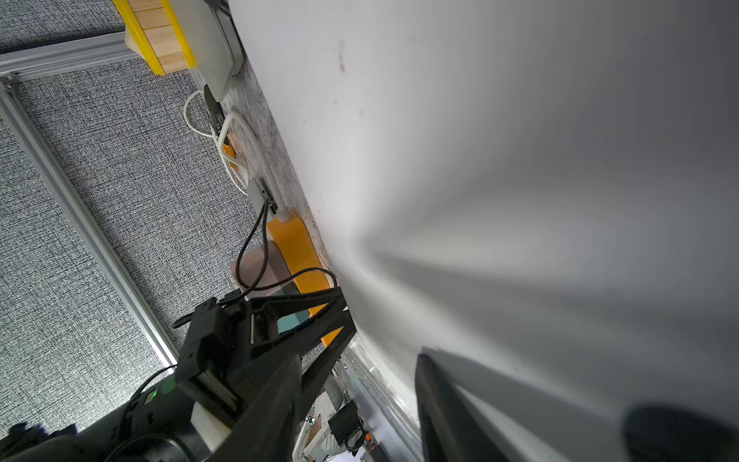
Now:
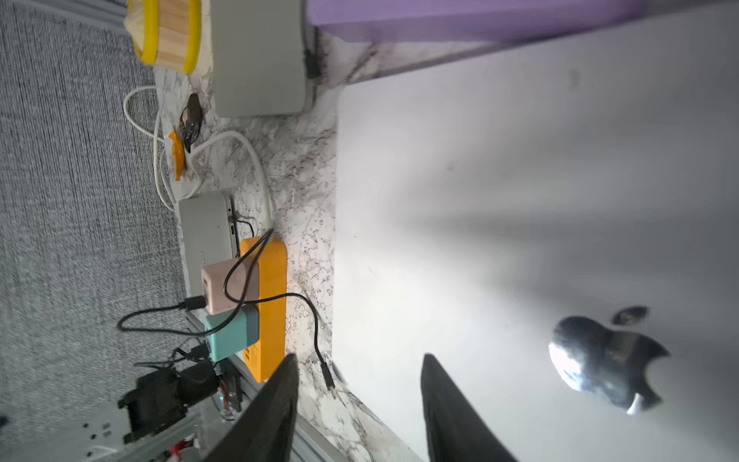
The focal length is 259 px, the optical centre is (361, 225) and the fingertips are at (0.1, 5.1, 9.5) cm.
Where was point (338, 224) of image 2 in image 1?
[307, 198]
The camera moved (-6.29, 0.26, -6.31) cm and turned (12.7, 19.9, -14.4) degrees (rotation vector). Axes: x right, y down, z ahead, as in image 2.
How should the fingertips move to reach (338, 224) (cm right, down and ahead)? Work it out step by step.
Same point in image 1: (307, 198)
Lens distortion: small
With the camera's turn undone = (307, 198) rotated by (-12.7, -19.9, 14.4) degrees = (205, 229)
Shift in x = 205 - 338 = -133 px
Pixels from centre = 205 - 361 = -156 px
Depth = (focal length * move right - pixels from centre * move ahead) / shift = (259 * (-6.29) - (-156) * (-6.31)) / (-133) = (-1629.11 - 984.36) / (-133) = -2613.47 / (-133) = 19.7 cm
Right of the camera = (x - centre x) * depth / focal length = (338 - 361) * 19.7 / 259 = -1.7 cm
Down from the camera = (y - centre y) * depth / focal length = (224 - 225) * 19.7 / 259 = -0.1 cm
From the fingertips = (right, down, depth) - fingertips = (-1.7, -0.1, 19.7) - (0.1, 5.1, 9.5) = (-1.8, -5.2, 10.2) cm
Would closing now pinch that exact spot? no
